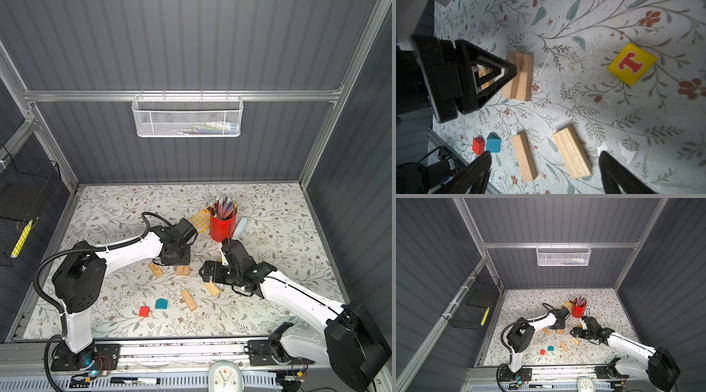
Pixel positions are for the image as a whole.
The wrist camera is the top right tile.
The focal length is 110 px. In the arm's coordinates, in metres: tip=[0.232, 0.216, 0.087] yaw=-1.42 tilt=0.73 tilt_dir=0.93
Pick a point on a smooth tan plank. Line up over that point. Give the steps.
Smooth tan plank: pixel (524, 156)
Spot straight below the gripper: (569, 135)
Error right in the picture: about -0.081 m
Error up in the picture: about -0.048 m
Picture right, in the arm's axes = (cos(yaw), sin(yaw)) = (cos(-1.42), sin(-1.42)) = (0.150, -0.989)
Picture up, in the arm's axes = (-sin(yaw), cos(yaw)) = (0.989, 0.150)
Move = error right * picture right + error up * picture up = -0.081 * (0.150, -0.989) + (-0.048) * (0.989, 0.150) = (-0.060, 0.073) m
New position = tip + move = (0.232, 0.216) + (-0.060, 0.073) = (0.172, 0.289) m
Length of the move = sqrt((-0.060)^2 + 0.073^2) = 0.094 m
Lined up to begin with (within 0.02 m)? 0.094 >= 0.02, so no
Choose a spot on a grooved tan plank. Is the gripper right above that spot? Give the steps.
Grooved tan plank: pixel (572, 152)
Spot straight below the gripper: (569, 135)
Error right in the picture: about 0.004 m
Error up in the picture: about -0.021 m
Picture right, in the arm's axes = (cos(yaw), sin(yaw)) = (cos(-1.42), sin(-1.42)) = (0.150, -0.989)
Picture up, in the arm's axes = (-sin(yaw), cos(yaw)) = (0.989, 0.150)
Move = error right * picture right + error up * picture up = 0.004 * (0.150, -0.989) + (-0.021) * (0.989, 0.150) = (-0.020, -0.007) m
New position = tip + move = (0.232, 0.216) + (-0.020, -0.007) = (0.212, 0.209) m
Length of the move = sqrt((-0.020)^2 + (-0.007)^2) = 0.021 m
Lined up (within 0.02 m)? 0.021 >= 0.02, so no
